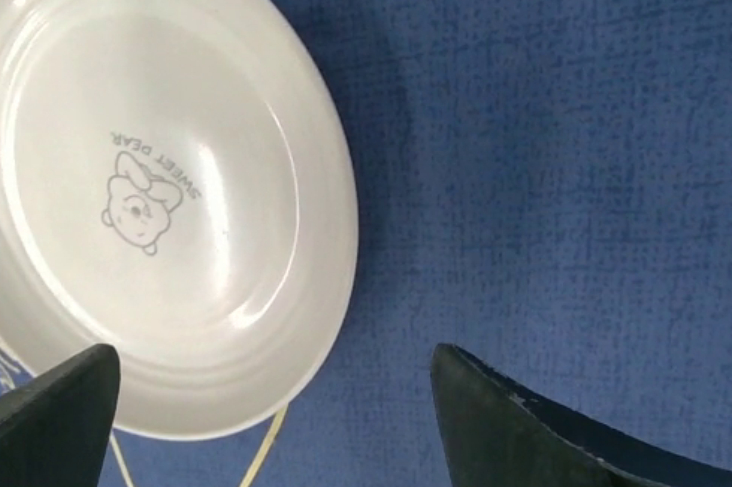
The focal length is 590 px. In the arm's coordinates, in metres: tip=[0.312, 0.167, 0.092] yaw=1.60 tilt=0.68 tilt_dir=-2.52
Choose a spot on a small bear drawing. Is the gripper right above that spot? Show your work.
Small bear drawing: pixel (141, 196)
Going straight down, the gripper lands at: (340, 291)
Gap right in the picture ≈ -0.093 m
Gap up in the picture ≈ 0.021 m
Picture right, in the arm's axes = (cos(yaw), sin(yaw)) = (cos(1.60), sin(1.60)) = (-0.029, 1.000)
Picture up, in the arm's axes = (-sin(yaw), cos(yaw)) = (-1.000, -0.029)
Move = gap right · picture right + gap up · picture up = -0.093 · (-0.029, 1.000) + 0.021 · (-1.000, -0.029) = (-0.018, -0.094) m
Target = tip + move = (0.312, 0.167) + (-0.018, -0.094) = (0.294, 0.073) m
Length of the move = √((-0.018)² + (-0.094)²) = 0.096 m
Lined up (within 0.02 m)? 0.096 ≥ 0.02, so no
